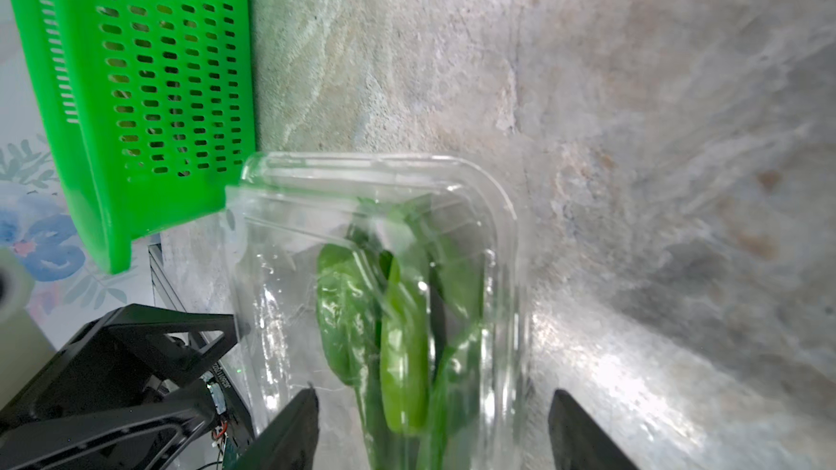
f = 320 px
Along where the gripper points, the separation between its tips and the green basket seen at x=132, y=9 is 13 centimetres.
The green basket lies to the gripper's left.
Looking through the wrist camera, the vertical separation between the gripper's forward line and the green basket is 11 centimetres up.
